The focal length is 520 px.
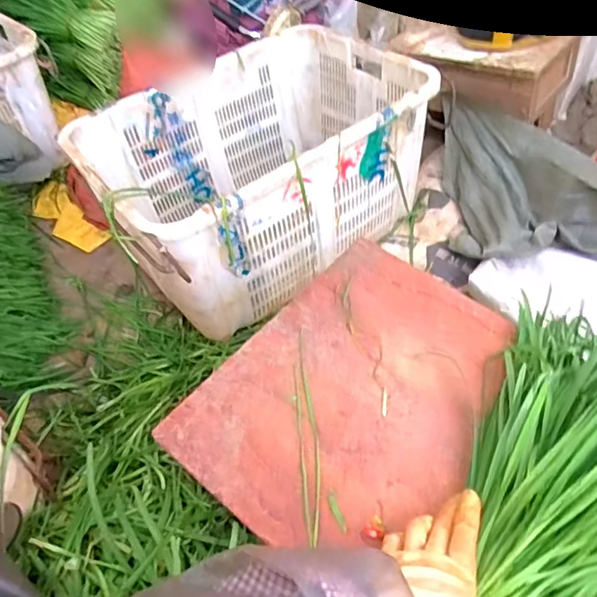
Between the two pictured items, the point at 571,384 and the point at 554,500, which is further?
the point at 571,384

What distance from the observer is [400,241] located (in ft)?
4.017

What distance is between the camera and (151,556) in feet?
1.720

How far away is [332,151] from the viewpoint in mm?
926

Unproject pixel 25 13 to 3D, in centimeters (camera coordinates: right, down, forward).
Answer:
(-76.6, -80.2, 146.5)

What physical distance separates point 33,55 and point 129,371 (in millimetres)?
830

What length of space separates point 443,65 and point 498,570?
1.150 meters

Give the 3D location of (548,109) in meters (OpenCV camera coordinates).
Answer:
(0.688, -0.521, 1.438)

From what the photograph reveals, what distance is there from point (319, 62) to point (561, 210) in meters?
0.690

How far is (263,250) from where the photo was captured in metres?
0.978

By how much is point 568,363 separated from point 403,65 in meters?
0.794

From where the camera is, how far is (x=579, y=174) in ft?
3.726

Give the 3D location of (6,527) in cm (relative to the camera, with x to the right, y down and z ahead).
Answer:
(-32.3, 25.4, 57.8)

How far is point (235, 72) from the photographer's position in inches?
48.60

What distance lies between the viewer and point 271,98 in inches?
52.71

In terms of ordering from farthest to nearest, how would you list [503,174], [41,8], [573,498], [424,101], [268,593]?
[41,8] > [503,174] > [424,101] > [573,498] > [268,593]

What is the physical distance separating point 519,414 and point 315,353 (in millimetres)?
227

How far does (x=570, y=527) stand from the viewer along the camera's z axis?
0.435m

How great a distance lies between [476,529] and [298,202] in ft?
2.142

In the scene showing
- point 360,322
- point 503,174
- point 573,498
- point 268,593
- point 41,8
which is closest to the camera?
point 268,593

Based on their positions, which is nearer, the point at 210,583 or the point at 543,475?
the point at 210,583

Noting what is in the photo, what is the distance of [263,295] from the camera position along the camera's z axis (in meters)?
1.060

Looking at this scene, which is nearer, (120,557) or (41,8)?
(120,557)
